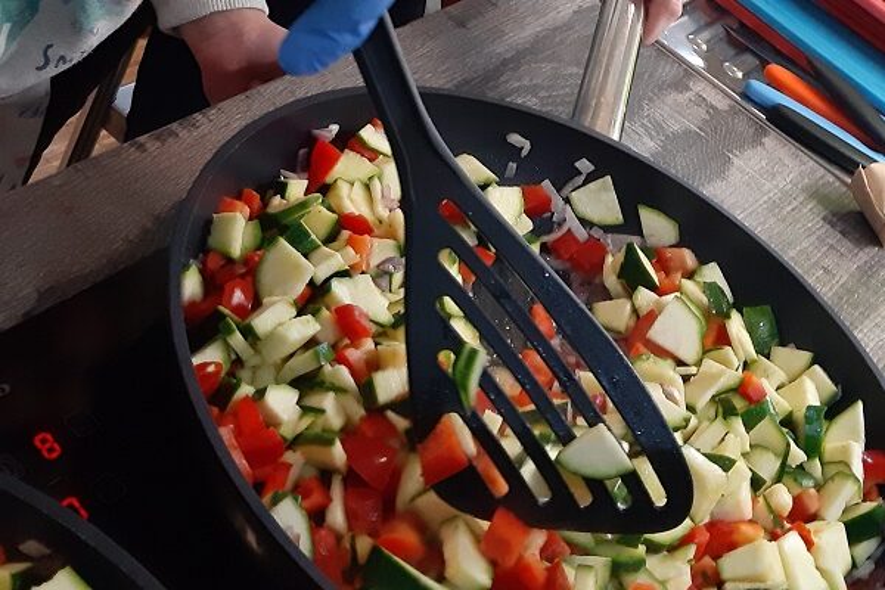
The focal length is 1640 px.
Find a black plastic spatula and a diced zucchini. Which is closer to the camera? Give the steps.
Black plastic spatula: pixel (564, 310), depth ≈ 56.7 cm
Diced zucchini: pixel (598, 202), depth ≈ 71.6 cm
Compare the depths: 56.7 < 71.6
Answer: black plastic spatula
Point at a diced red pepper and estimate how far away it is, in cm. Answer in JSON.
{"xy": [441, 453], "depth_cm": 58.7}
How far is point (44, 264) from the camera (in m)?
0.642
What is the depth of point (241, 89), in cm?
73.9
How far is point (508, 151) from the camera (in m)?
0.719
